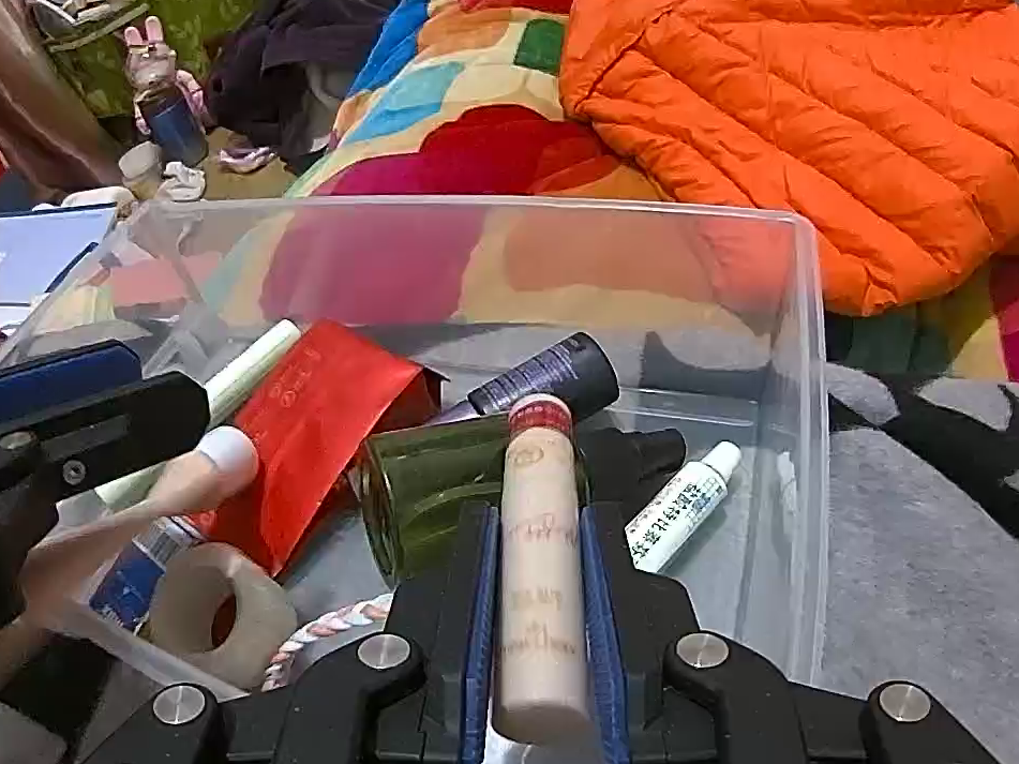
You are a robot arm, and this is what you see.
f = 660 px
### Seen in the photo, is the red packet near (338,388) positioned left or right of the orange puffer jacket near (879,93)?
left

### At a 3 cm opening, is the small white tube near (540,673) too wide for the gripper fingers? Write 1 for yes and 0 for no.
0

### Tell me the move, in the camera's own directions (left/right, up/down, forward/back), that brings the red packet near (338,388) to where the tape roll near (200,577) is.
left by 2.9 cm; down by 5.2 cm; back by 5.1 cm

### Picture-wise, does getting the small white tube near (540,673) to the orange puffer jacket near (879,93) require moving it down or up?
up

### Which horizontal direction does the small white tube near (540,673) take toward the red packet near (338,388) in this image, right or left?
left

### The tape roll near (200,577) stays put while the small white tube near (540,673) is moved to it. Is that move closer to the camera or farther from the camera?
farther

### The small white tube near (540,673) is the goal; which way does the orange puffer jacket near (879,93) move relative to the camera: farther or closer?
closer

